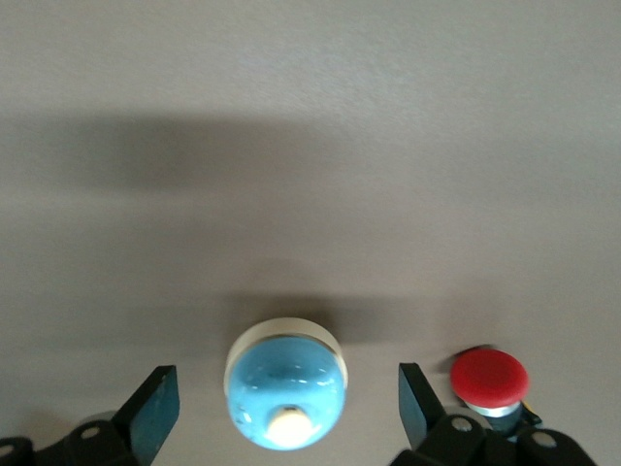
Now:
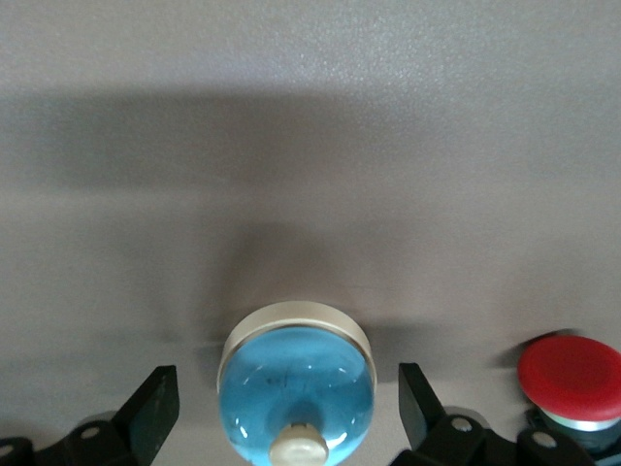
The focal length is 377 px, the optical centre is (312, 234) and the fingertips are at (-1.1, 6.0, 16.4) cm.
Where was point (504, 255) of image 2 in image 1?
[441, 288]
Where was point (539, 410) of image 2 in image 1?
[466, 404]
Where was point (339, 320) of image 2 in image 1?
[319, 333]
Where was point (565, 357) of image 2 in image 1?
[483, 365]
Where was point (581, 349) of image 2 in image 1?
[496, 359]
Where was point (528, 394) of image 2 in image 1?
[456, 392]
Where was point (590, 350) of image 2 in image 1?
[502, 360]
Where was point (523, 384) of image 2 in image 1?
[454, 385]
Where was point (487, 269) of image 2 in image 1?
[429, 298]
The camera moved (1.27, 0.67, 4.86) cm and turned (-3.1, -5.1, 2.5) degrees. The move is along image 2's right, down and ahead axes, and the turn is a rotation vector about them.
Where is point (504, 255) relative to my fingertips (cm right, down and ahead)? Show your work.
Match in image 1: (441, 288)
Lens distortion: small
Corrected for the turn = (441, 288) rotated by (3.1, 5.1, -2.5) degrees = (481, 262)
Disparity in x = 481 − 504 = -23 px
Pixels from centre = 481 − 312 = 169 px
Depth = (focal length × move right − pixels from centre × move ahead) ÷ disparity = (377 × 1.27 − 169 × 4.86) ÷ (-23) = (478.79 − 821.34) ÷ (-23) = -342.55 ÷ (-23) = 14.9 cm
Right of the camera = (x − centre x) × depth ÷ focal length = (504 − 312) × 14.9 ÷ 377 = 7.6 cm
Down from the camera = (y − centre y) × depth ÷ focal length = (255 − 234) × 14.9 ÷ 377 = 0.8 cm
Offset = (right, down, depth) − fingertips = (7.6, 0.8, 14.9) − (-1.1, 6.0, 16.4) = (8.7, -5.2, -1.5) cm
Would closing now pinch that exact spot? no
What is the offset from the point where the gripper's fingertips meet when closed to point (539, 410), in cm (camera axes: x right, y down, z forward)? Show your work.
Match in image 1: (466, 404)
Lens distortion: small
Corrected for the turn = (466, 404) rotated by (3.1, 5.1, -2.5) degrees = (510, 379)
Disparity in y = 379 − 410 = -31 px
Pixels from centre = 379 − 234 = 145 px
Depth = (focal length × move down − pixels from centre × move ahead) ÷ disparity = (377 × 0.67 − 145 × 4.86) ÷ (-31) = (252.59 − 704.7) ÷ (-31) = -452.11 ÷ (-31) = 14.6 cm
Right of the camera = (x − centre x) × depth ÷ focal length = (539 − 312) × 14.6 ÷ 377 = 8.8 cm
Down from the camera = (y − centre y) × depth ÷ focal length = (410 − 234) × 14.6 ÷ 377 = 6.8 cm
Offset = (right, down, depth) − fingertips = (8.8, 6.8, 14.6) − (-1.1, 6.0, 16.4) = (9.9, 0.8, -1.8) cm
Would closing now pinch that exact spot? no
